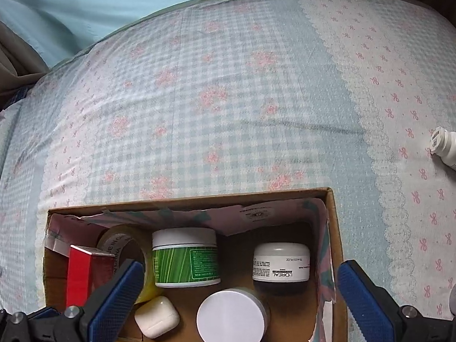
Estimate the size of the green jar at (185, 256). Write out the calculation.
Physical size: about 5.5 cm
Edge pixels: (183, 227), (188, 287)
Size in the image = sqrt((188 - 183)^2 + (287 - 227)^2) = 60 px
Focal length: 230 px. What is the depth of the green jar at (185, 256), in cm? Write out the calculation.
Distance = focal length * physical size / size in the image = 230 * 5.5 / 60 = 21.1 cm
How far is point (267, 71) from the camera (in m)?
0.309
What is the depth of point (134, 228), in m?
0.242
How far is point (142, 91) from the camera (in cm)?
35.2
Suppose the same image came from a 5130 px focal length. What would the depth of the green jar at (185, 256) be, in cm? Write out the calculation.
Distance = focal length * physical size / size in the image = 5130 * 5.5 / 60 = 470.2 cm
